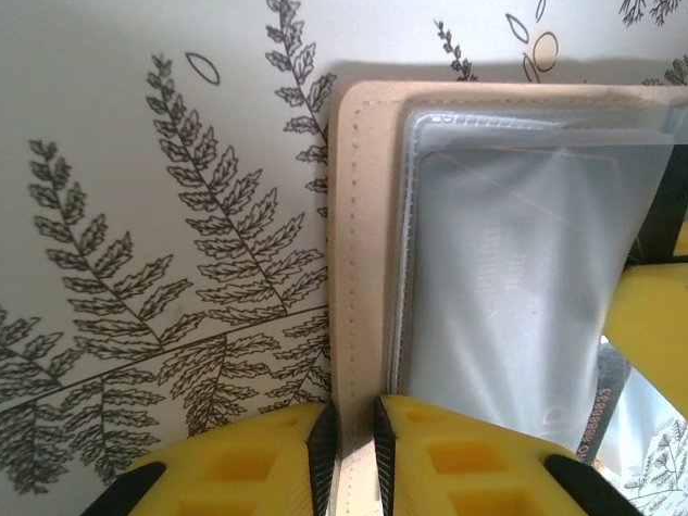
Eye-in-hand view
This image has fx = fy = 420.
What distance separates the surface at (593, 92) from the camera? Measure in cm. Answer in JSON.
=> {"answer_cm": 9.0}
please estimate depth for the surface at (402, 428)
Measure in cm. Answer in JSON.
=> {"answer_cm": 7.2}
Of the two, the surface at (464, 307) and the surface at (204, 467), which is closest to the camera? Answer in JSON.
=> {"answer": "surface at (204, 467)"}
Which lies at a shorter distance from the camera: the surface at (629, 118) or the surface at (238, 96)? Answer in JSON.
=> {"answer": "surface at (238, 96)"}
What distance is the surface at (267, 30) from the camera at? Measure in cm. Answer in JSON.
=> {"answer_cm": 6.0}
